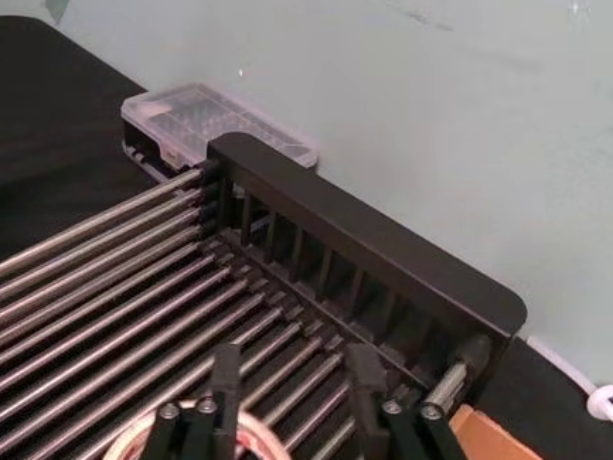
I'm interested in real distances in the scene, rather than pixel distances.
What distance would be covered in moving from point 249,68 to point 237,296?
0.211 metres

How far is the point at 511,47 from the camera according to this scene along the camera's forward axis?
312 mm

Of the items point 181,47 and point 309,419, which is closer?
point 309,419

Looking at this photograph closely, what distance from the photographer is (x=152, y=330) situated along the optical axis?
345mm

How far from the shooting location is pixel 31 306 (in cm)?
30.2

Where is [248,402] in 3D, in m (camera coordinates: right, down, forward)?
(-0.032, 0.094, 0.308)

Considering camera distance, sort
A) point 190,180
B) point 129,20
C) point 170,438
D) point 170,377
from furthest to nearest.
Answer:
1. point 129,20
2. point 190,180
3. point 170,377
4. point 170,438

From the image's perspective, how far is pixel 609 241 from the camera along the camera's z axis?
318mm

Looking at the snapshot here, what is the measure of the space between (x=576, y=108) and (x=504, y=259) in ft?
0.364

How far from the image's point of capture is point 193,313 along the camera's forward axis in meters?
0.350

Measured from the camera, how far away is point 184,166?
0.433 meters

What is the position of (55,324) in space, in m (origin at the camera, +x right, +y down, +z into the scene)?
(-0.149, 0.057, 0.327)

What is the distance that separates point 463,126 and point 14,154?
1.233 feet

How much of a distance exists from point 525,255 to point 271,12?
260 mm

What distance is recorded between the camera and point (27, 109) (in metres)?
0.533

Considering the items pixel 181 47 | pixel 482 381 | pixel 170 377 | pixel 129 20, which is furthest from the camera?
pixel 129 20

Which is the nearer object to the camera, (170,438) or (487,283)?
(170,438)

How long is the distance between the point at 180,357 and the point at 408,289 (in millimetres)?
136

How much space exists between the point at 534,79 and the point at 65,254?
10.98 inches

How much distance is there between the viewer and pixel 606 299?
33.3 centimetres

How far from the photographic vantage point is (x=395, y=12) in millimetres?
353

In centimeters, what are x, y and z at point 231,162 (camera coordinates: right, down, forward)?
(-4.9, -4.4, 35.6)

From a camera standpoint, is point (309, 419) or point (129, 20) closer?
point (309, 419)
